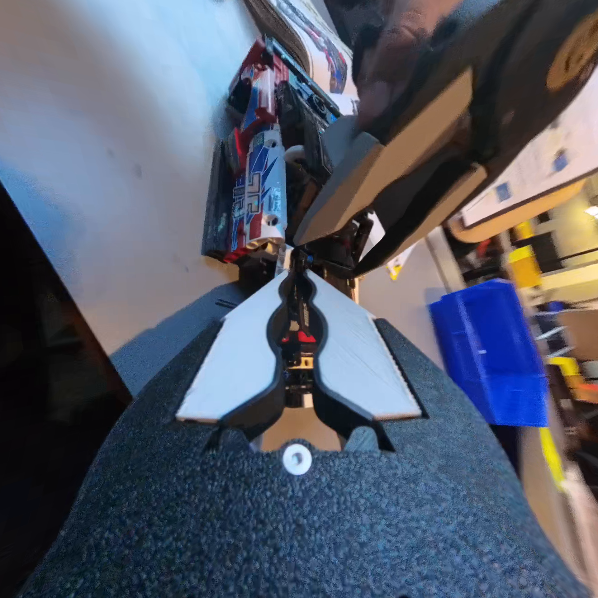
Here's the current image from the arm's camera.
- Estimate depth: the point at x=225, y=348.
- 8.4 centimeters
- Can you measure the point at x=225, y=348 to the point at x=2, y=416?
- 10.1 centimeters
- How much more depth does the point at x=555, y=306 have than the point at x=584, y=161?
- 323.5 centimeters
- Please compare the point at x=552, y=345 and the point at x=362, y=429 and say which is nearer to the camera.
- the point at x=362, y=429
- Is the point at x=2, y=416 nearer to the point the photo was taken from than the point at x=174, y=414? Yes or no?
- no
- how far is it the point at x=552, y=345 to the point at x=584, y=161
- 171.2 centimeters
- Distance from the point at x=362, y=429 to the point at x=174, y=414?
- 4.7 centimeters
